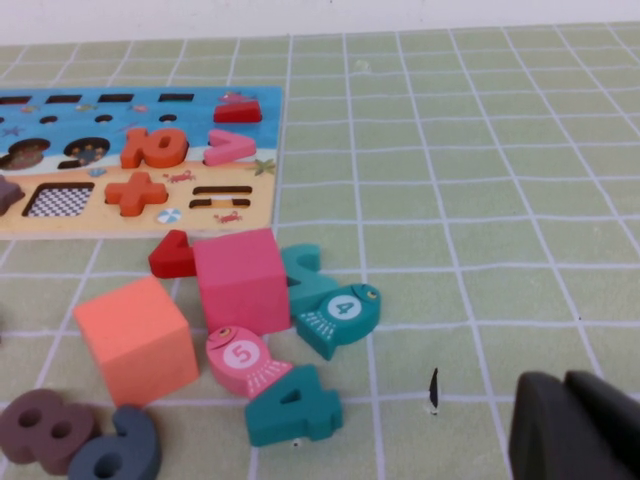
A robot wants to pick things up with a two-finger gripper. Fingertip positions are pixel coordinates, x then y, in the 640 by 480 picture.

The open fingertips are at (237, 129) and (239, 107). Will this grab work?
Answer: Yes

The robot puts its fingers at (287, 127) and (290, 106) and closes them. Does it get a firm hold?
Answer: No

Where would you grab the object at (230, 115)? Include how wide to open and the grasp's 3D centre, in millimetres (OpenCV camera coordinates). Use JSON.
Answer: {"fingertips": [[197, 120], [278, 114]], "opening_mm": 59, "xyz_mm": [-54, -96, 446]}

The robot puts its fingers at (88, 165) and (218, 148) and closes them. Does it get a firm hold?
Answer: No

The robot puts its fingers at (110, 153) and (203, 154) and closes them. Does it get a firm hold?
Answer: Yes

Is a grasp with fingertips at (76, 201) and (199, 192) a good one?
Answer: Yes

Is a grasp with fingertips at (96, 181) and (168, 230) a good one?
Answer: Yes

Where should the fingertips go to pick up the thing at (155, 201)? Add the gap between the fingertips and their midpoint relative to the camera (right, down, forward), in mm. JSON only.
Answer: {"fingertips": [[98, 218], [175, 185]], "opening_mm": 52, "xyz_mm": [-105, -28, 366]}

